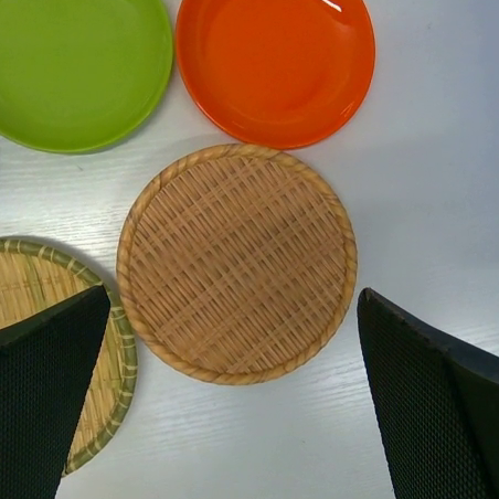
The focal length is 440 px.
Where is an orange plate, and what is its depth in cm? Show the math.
Location: (275, 51)
Opposite edges: (179, 62), (373, 62)
Apparent size = 373 - 179 = 194 px
Physical size ≈ 14.7 cm
Distance from the camera = focal length · physical size / apparent size = 440 · 14.7 / 194 = 33.3 cm
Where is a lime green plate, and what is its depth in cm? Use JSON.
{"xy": [60, 60], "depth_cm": 30.3}
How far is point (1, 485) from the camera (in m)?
0.086
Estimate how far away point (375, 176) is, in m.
0.351
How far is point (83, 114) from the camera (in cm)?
30.7
